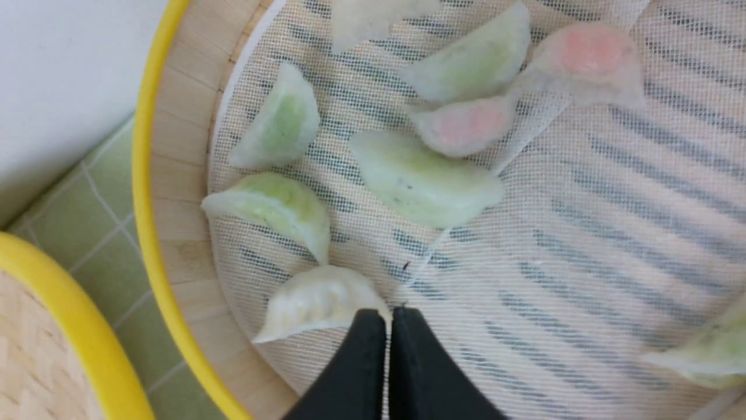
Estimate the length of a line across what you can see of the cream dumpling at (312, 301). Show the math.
Physical span: about 4.5 cm
Edges: (267, 306), (380, 296)
Span in pixels = sqrt((380 - 267)^2 + (306 - 296)^2) = 113 px
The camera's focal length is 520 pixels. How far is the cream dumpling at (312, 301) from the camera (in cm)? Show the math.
Depth = focal length * physical span / span in pixels = 520 * 4.5 / 113 = 20.7 cm
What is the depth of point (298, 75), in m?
0.211
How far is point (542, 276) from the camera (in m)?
0.199
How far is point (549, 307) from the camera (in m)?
0.198
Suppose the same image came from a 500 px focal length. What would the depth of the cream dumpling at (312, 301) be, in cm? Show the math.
Depth = focal length * physical span / span in pixels = 500 * 4.5 / 113 = 19.9 cm
